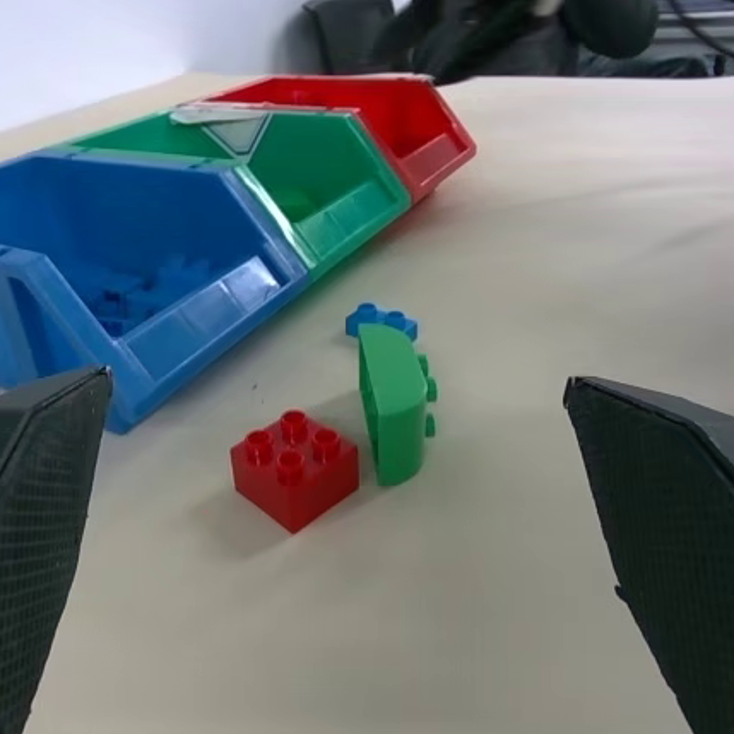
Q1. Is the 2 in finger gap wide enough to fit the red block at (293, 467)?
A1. Yes.

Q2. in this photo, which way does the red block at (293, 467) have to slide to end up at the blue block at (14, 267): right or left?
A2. Left.

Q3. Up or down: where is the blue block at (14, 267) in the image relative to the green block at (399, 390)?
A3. Up.

